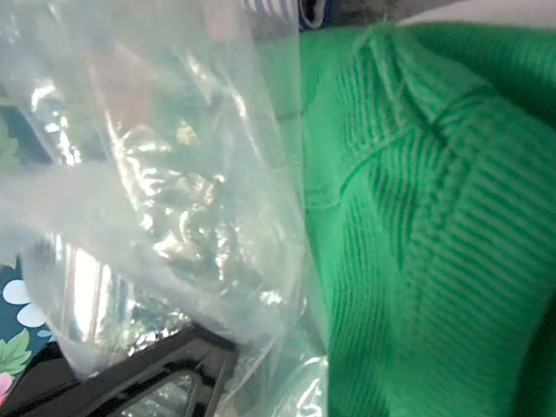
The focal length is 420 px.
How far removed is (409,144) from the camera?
0.239ft

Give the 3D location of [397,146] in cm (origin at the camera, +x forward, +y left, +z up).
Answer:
(7.5, -2.3, 1.1)

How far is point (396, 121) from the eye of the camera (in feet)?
0.248

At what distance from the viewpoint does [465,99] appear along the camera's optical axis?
0.065 m

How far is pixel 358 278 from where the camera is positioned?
3.74 inches

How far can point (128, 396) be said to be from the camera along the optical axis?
145mm

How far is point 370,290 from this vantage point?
91 mm

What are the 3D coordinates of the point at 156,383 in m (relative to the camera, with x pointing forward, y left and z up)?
(0.146, 0.036, -0.052)

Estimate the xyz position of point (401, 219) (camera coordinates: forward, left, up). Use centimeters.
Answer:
(7.7, -2.4, -0.2)

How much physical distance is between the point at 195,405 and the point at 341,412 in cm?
6.5

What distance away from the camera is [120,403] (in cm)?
14.5

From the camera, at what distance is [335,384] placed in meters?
0.103

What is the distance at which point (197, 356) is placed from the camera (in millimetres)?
150
